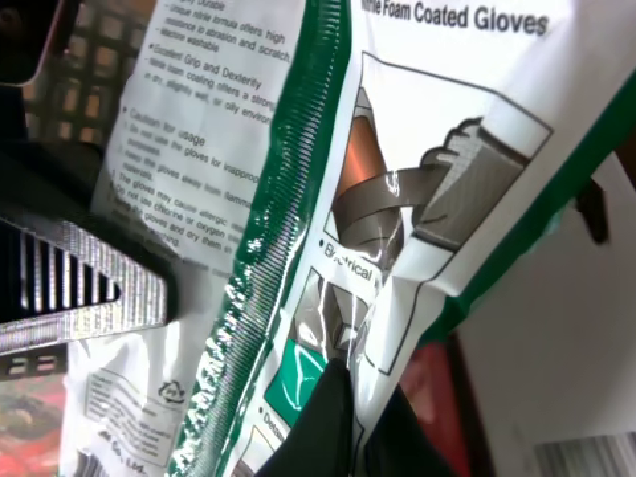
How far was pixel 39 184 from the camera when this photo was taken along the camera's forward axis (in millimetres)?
128

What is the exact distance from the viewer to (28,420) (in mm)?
917

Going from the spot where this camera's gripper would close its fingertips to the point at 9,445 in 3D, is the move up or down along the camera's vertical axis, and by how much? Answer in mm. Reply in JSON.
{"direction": "down", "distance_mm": 391}

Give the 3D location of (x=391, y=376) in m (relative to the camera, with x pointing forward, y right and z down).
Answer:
(0.075, 0.013, 0.024)

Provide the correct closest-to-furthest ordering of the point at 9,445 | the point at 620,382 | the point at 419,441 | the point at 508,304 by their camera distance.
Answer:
the point at 419,441 → the point at 620,382 → the point at 508,304 → the point at 9,445

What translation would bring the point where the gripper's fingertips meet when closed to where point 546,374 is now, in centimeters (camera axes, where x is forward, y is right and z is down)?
(2.8, 6.1, 0.6)

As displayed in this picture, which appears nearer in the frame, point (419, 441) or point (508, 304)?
point (419, 441)

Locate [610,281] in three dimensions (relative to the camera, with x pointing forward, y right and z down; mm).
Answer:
(112, 81, 12)

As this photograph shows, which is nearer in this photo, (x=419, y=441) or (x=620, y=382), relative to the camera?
(x=419, y=441)

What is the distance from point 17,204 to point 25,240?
0.037ft

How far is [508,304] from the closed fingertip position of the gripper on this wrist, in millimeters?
70

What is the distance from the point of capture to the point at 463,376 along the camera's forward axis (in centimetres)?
14.3

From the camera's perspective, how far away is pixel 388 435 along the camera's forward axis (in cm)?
6.1

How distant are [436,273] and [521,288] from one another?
0.233 ft

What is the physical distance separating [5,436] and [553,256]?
1.130m

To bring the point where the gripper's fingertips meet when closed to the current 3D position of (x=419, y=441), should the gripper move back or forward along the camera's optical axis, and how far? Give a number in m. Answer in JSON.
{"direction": "back", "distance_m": 0.036}

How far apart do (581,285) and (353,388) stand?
82 mm

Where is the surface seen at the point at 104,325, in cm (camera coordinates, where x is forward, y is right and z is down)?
(12.2, -5.8, 2.4)

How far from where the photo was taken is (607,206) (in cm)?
11.7

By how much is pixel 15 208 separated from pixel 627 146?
173 mm

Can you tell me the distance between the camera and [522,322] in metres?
0.131

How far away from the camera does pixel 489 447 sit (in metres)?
0.131

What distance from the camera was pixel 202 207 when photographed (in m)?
0.128

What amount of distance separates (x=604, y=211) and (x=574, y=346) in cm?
4.0

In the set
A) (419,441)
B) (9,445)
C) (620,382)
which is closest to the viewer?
(419,441)

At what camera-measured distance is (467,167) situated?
0.244 ft

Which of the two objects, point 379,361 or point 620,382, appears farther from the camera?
point 620,382
